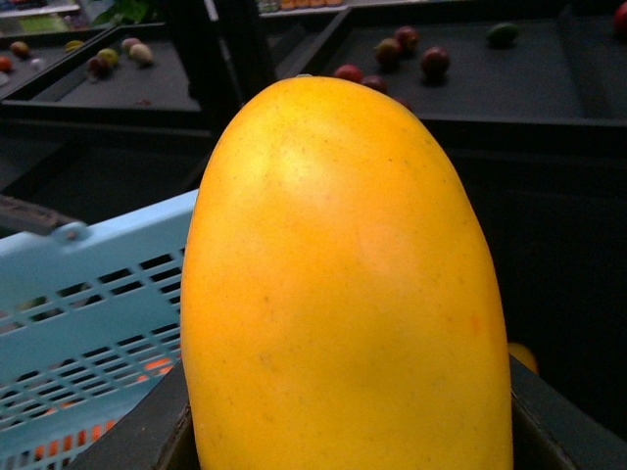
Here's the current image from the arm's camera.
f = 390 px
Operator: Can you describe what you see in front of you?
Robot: A large, smooth yellow-orange object fills the middle of my view. To the left is a light blue basket with slotted sides and something orange showing through the slots. Behind them are dark display trays with a few scattered reddish and green round items.
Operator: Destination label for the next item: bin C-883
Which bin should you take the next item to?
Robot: Bin C-883
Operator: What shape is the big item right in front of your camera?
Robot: Oval, rounded at the top
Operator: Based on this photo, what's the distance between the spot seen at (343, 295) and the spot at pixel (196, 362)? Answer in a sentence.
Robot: My estimate is 3 cm.
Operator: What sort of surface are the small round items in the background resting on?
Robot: They are resting on dark, flat trays or shelves with raised edges.
